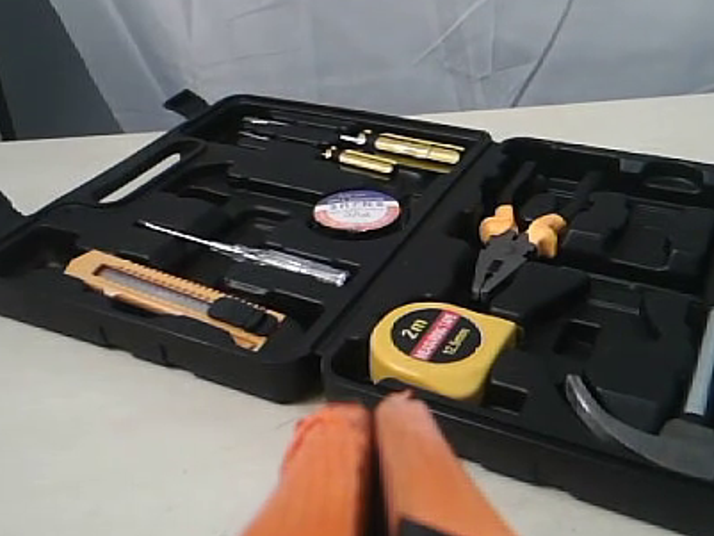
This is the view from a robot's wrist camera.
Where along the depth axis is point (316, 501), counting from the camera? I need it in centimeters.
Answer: 8.9 cm
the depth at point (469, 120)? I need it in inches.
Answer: 26.5 in
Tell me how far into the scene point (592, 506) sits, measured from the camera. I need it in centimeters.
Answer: 35.5 cm
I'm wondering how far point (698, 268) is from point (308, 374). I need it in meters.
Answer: 0.207 m
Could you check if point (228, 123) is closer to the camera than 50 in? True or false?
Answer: true
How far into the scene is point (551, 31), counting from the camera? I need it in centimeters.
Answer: 74.1 cm
